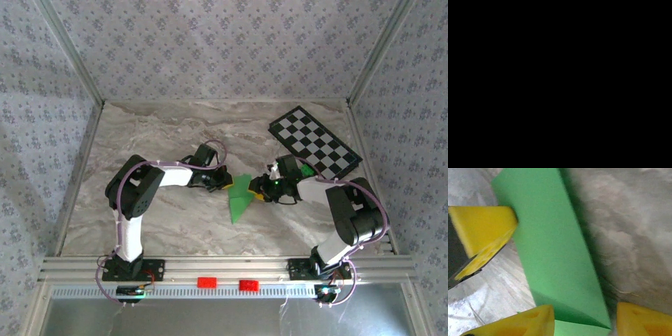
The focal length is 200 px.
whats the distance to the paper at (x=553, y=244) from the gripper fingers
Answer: approx. 42 mm
